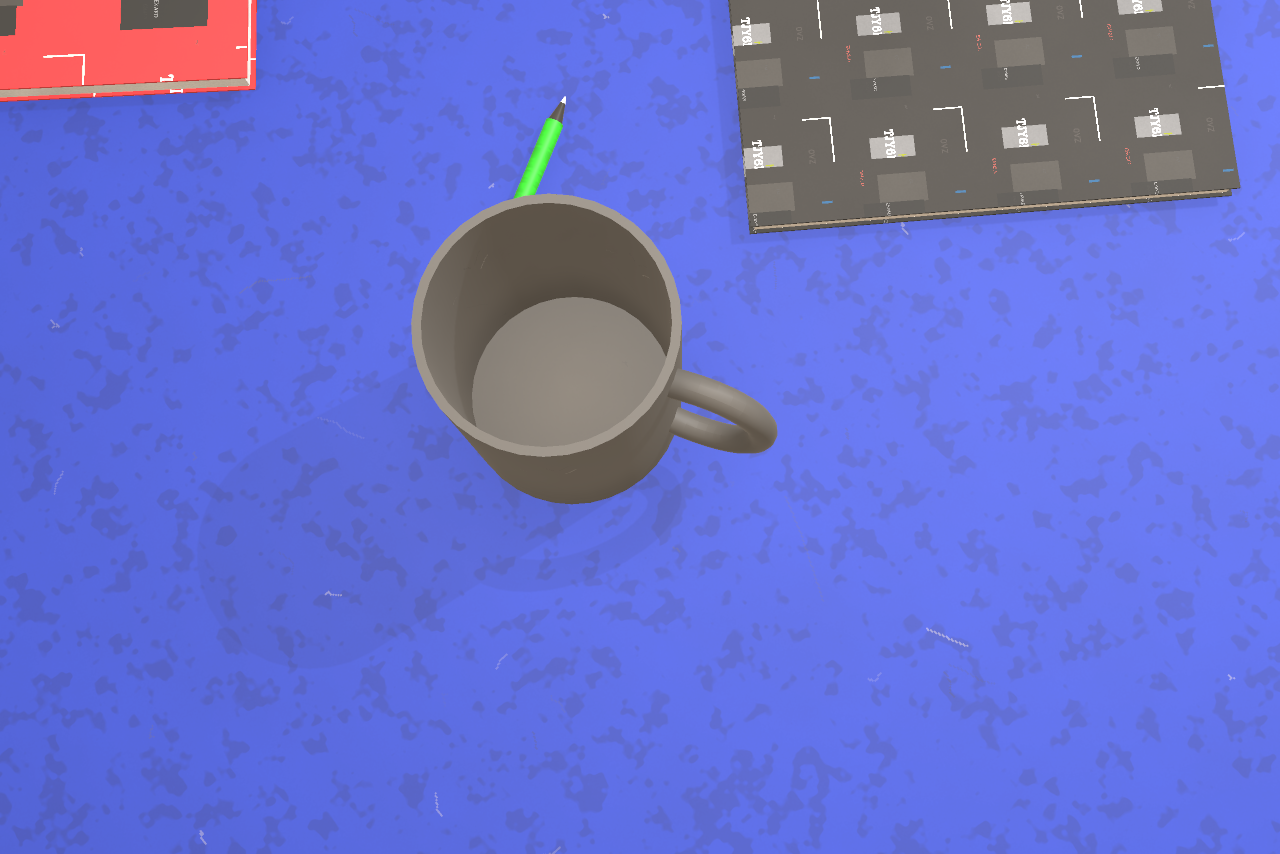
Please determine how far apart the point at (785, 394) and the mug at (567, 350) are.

About 0.085 metres

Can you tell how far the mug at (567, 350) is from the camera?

About 0.540 metres

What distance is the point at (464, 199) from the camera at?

About 0.556 metres

